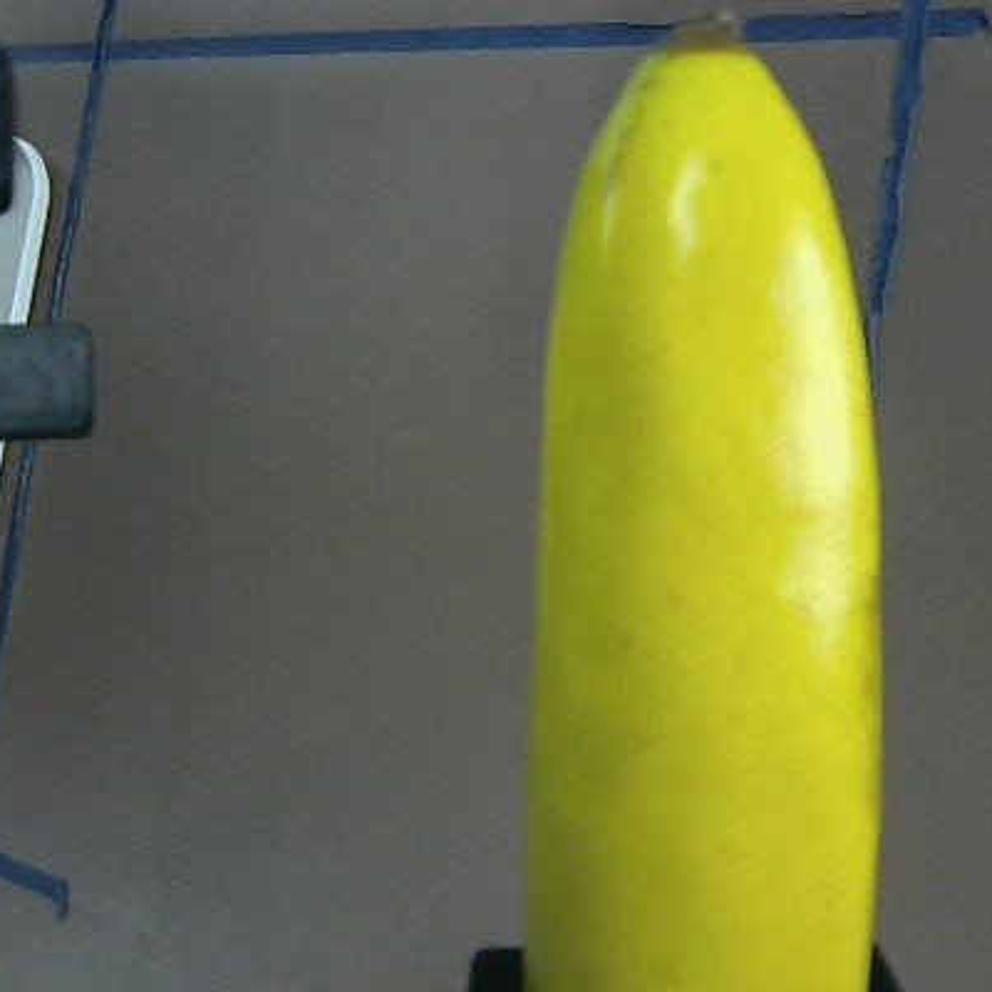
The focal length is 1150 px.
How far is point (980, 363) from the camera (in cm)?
37.9
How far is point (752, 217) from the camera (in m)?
0.118
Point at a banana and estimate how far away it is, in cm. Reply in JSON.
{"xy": [708, 638], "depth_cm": 11.0}
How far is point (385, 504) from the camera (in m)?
0.473
